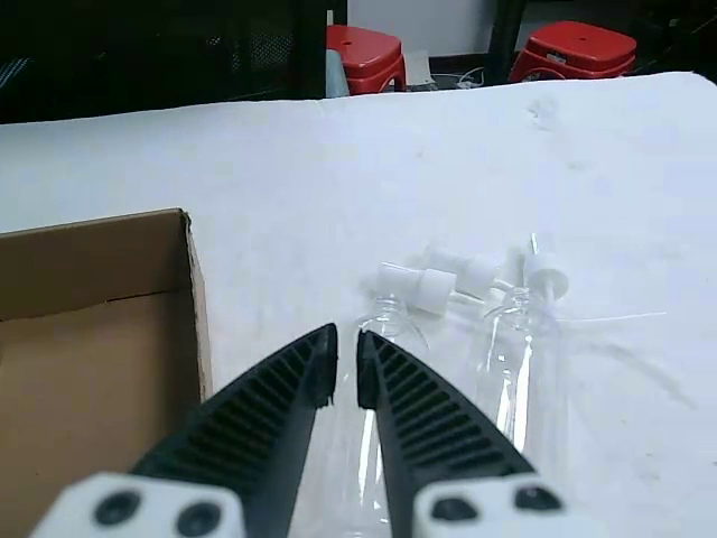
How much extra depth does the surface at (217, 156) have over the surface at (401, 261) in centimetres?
7.9
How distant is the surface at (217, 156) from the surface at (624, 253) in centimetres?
30.1
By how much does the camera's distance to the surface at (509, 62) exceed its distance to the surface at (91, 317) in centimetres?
215.5
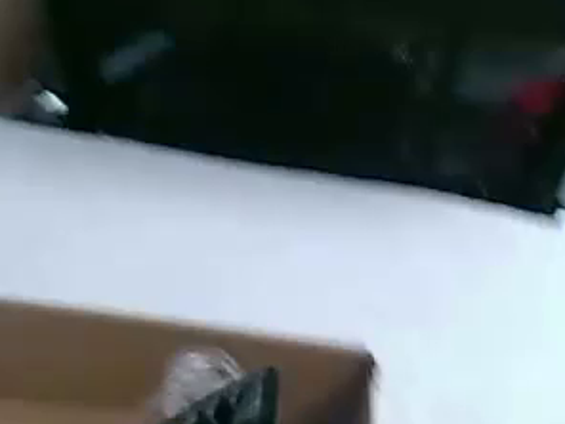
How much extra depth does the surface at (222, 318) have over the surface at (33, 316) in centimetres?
10.3
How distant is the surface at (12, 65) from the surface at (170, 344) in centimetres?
145.4
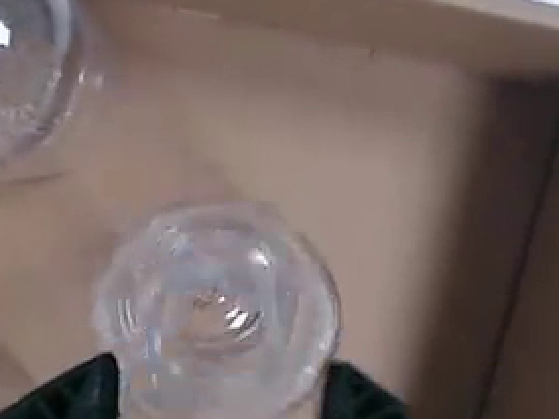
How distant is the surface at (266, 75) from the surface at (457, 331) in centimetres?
8.4
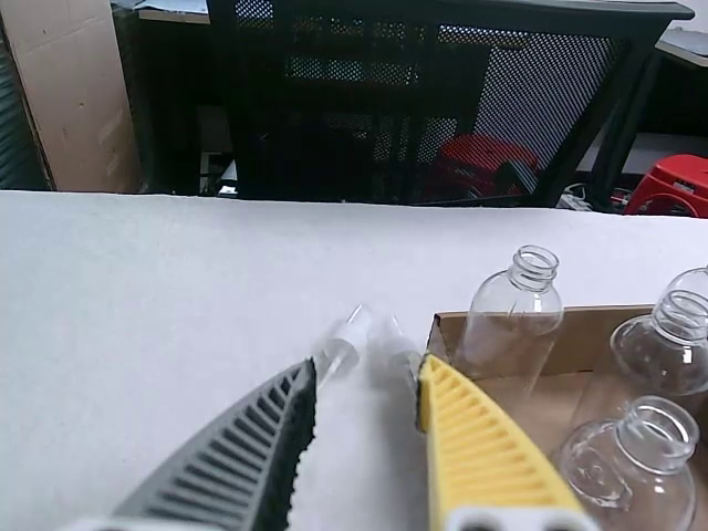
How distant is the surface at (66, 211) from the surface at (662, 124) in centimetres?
223.9
